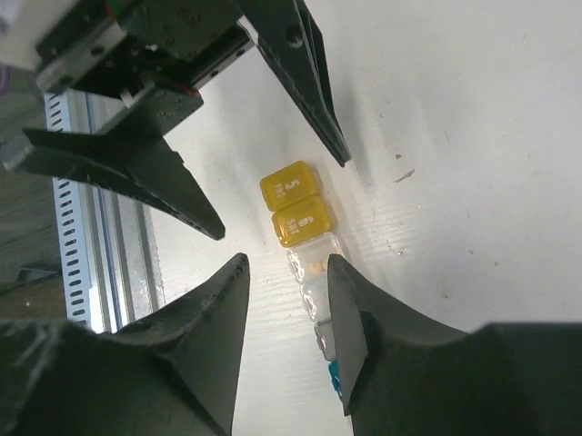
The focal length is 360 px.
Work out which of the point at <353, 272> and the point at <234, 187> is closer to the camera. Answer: the point at <353, 272>
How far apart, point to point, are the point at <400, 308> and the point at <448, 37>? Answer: 25.1 cm
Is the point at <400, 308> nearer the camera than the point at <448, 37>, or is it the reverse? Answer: the point at <400, 308>
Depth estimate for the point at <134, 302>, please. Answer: 34.1 cm
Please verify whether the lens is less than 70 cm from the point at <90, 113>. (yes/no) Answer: yes
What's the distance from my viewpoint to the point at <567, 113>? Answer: 23.2 cm
